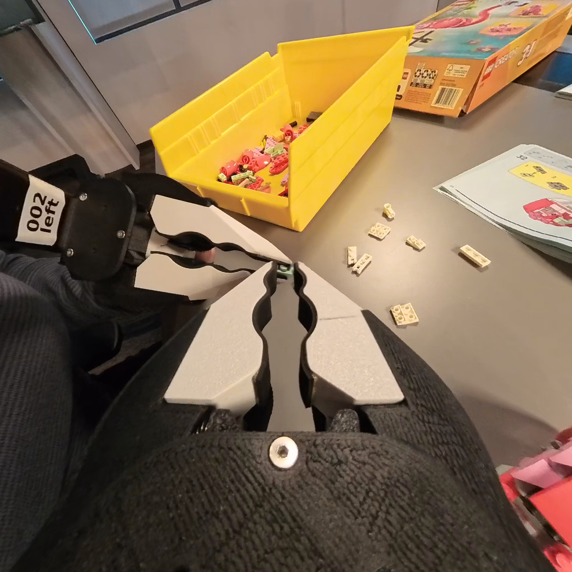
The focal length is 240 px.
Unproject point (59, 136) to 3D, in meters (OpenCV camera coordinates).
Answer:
(-1.766, -1.164, 1.870)

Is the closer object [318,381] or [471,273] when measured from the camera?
[318,381]

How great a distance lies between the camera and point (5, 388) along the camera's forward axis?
0.143 metres

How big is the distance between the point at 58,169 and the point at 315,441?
1741 mm

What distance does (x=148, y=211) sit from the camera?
6.48 inches

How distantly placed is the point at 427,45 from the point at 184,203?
0.441 meters

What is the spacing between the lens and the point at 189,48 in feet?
6.683

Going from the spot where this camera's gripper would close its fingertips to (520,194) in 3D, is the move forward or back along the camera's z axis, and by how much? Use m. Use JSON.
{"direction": "forward", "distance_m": 0.087}

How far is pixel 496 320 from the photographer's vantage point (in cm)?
18.0

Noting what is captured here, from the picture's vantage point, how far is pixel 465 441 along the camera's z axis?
0.181 feet

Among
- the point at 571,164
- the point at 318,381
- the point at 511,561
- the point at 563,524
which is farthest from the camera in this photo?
the point at 571,164

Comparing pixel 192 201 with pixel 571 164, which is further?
pixel 571 164

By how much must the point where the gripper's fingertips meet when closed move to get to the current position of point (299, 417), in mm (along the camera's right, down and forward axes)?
(10, 108, 19)

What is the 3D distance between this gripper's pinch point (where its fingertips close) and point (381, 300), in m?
0.105

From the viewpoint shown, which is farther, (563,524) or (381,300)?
(381,300)

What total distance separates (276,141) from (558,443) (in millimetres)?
458

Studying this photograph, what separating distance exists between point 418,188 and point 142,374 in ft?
1.042

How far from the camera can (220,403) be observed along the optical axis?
0.210 feet

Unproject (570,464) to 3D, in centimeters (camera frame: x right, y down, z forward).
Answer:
(12.0, 7.5, 10.1)

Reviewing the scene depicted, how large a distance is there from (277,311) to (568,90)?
476 millimetres

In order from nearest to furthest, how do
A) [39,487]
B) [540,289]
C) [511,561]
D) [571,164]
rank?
[511,561]
[39,487]
[540,289]
[571,164]

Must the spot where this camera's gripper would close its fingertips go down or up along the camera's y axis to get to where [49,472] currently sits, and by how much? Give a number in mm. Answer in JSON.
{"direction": "down", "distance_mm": 127}

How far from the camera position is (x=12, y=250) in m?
0.410

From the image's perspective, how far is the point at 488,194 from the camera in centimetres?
24.9

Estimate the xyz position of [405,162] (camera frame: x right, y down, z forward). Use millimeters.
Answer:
(154, -161, 311)

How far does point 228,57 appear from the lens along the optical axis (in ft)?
7.080

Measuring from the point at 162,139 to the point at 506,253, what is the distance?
38.5 cm
